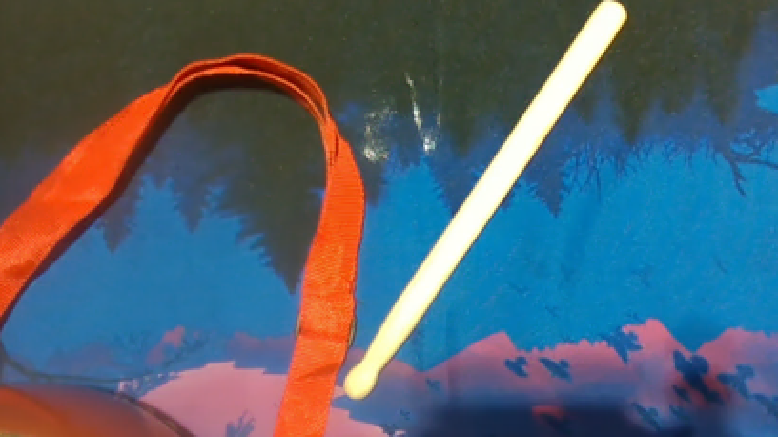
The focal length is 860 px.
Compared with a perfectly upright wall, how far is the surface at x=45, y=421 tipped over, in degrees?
3°
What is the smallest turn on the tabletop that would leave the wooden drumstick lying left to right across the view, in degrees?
56°
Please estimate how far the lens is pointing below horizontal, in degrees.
87°
